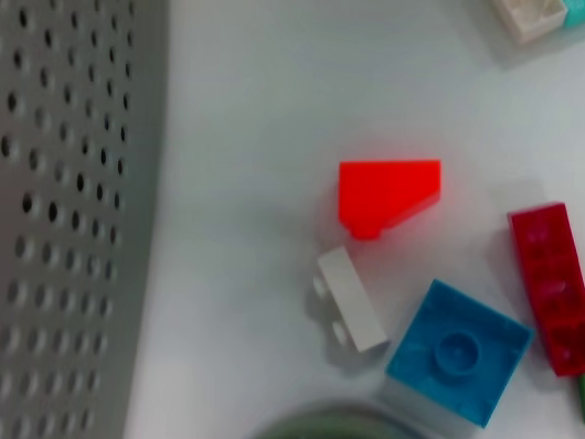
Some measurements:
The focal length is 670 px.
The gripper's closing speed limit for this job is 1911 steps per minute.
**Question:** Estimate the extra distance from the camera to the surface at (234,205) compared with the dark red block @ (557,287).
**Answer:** 3.5 cm

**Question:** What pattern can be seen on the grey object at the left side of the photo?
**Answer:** It has rows of small holes.

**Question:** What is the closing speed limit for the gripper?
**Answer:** The gripper's closing speed limit is 1911 steps per minute.

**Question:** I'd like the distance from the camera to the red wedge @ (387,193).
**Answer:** 20.2 cm

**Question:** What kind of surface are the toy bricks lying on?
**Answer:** A plain, pale, smooth surface

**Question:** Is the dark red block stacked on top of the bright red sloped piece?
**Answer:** No, the dark red block is off to the right of it.

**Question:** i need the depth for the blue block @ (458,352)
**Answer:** 19.4 cm

